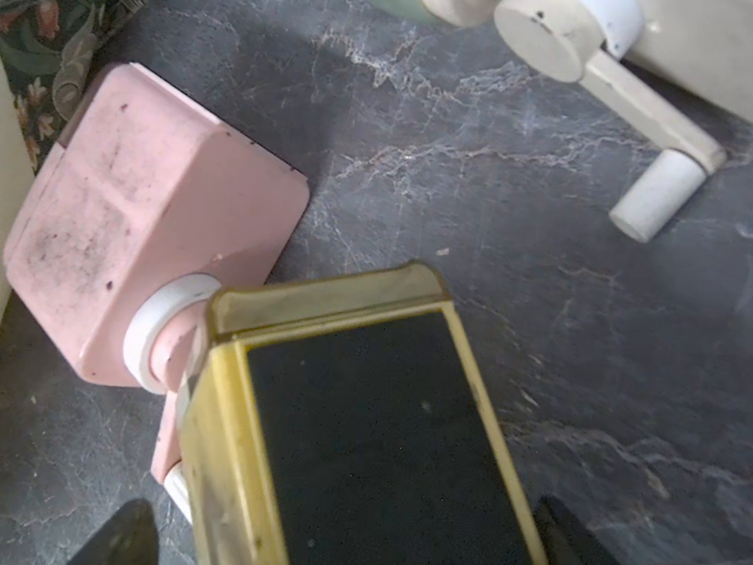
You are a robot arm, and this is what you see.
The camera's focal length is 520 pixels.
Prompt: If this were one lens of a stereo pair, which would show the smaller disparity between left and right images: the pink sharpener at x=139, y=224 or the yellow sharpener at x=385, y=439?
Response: the pink sharpener

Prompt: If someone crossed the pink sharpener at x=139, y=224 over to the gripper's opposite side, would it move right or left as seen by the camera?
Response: right

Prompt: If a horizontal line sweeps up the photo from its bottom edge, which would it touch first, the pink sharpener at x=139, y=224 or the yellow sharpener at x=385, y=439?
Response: the yellow sharpener

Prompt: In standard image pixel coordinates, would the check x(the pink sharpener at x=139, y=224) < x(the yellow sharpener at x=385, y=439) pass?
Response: yes

